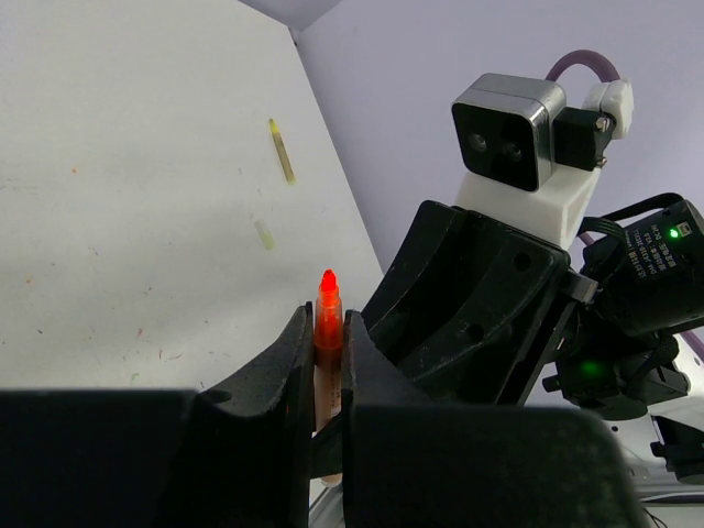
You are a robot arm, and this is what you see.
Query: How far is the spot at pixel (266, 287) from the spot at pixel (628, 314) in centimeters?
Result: 39.8
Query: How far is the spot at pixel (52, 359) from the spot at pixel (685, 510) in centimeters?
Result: 93.3
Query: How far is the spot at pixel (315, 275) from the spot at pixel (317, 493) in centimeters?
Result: 28.3
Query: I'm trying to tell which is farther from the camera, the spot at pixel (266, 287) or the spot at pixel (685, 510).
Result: spot at pixel (685, 510)
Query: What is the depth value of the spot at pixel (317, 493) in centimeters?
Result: 49.3
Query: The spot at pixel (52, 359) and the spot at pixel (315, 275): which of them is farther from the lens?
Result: spot at pixel (315, 275)
